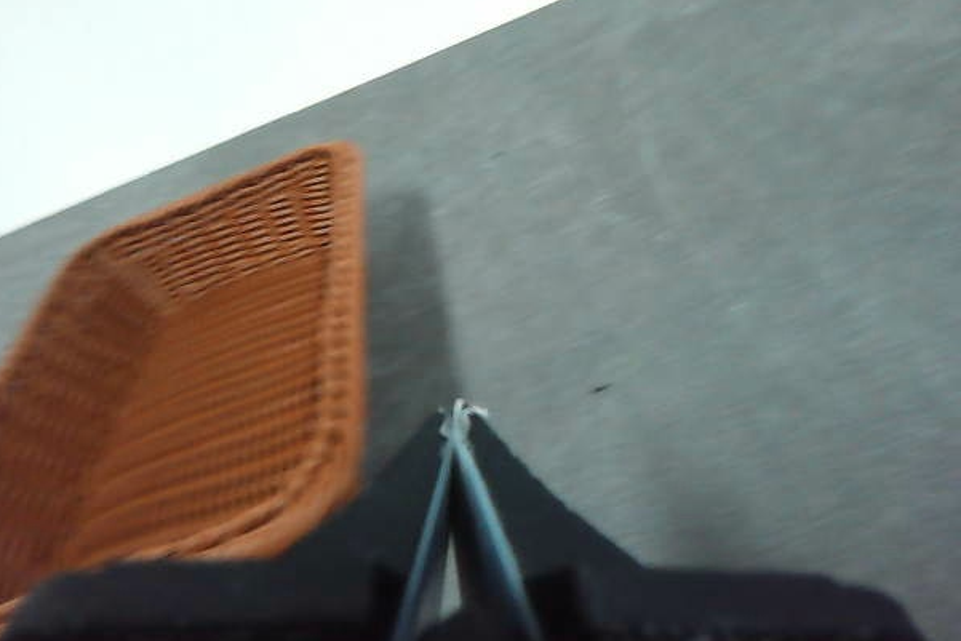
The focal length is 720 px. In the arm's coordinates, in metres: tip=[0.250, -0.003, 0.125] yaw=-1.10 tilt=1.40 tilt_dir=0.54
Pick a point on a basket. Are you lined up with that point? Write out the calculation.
Basket: at (179, 370)
Going straight down, the gripper lands: below the picture
Offset right in the picture ~ -0.193 m
Offset up in the picture ~ 0.204 m
Picture right, in the arm's axes = (cos(yaw), sin(yaw)) = (cos(-1.10), sin(-1.10)) = (0.454, -0.891)
Picture up, in the arm's axes = (-sin(yaw), cos(yaw)) = (0.891, 0.454)
Move = offset right * picture right + offset up * picture up = -0.193 * (0.454, -0.891) + 0.204 * (0.891, 0.454) = (0.094, 0.265) m
Target = tip + move = (0.250, -0.003) + (0.094, 0.265) = (0.344, 0.262) m
Distance to move = sqrt(0.094**2 + 0.265**2) = 0.281 m
Lined up (within 0.02 m)? 0.281 >= 0.02, so no
